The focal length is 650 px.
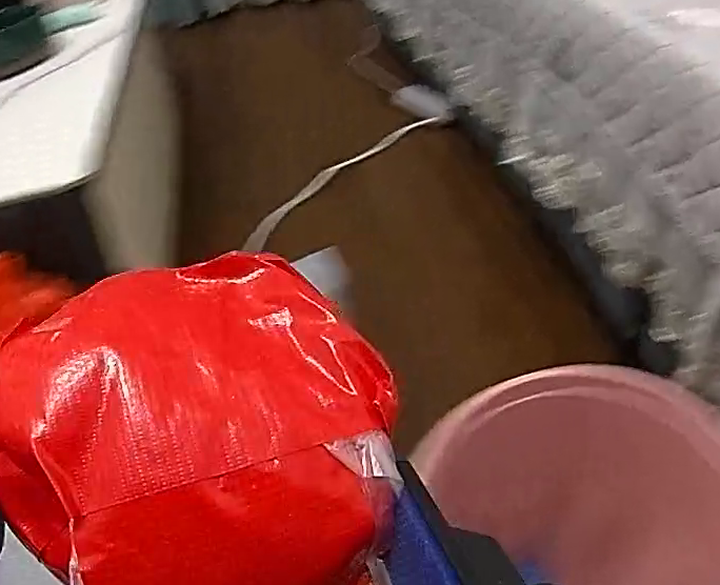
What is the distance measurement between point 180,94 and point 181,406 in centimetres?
159.3

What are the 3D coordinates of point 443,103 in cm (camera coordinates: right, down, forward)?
(18.8, -38.9, 131.4)

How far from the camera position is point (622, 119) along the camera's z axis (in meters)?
0.637

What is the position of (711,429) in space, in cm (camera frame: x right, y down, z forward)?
(24.6, 8.6, 38.8)

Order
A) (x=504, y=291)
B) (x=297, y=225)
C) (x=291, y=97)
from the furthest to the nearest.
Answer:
(x=291, y=97) > (x=297, y=225) > (x=504, y=291)

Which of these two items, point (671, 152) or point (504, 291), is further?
point (504, 291)

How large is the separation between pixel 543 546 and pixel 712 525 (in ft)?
0.580

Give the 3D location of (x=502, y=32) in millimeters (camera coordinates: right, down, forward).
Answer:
(225, -373, 882)

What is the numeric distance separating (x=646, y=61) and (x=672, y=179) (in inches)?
4.59

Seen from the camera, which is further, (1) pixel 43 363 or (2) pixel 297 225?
(2) pixel 297 225

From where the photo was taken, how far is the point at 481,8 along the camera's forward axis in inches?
36.78

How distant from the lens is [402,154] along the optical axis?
1221 millimetres

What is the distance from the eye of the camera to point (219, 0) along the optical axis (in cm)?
203.2

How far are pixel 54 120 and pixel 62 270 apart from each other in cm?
14.9

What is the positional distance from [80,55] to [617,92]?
58.5 cm

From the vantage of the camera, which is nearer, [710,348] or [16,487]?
[16,487]

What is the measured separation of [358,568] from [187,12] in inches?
87.88

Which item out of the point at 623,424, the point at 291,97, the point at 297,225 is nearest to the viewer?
the point at 623,424

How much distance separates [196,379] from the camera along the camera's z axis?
101 millimetres

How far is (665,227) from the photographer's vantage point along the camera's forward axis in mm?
604

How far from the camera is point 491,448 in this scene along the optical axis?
43.4cm

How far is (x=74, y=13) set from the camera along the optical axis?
73.4 cm

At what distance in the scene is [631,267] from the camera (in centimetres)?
67.7
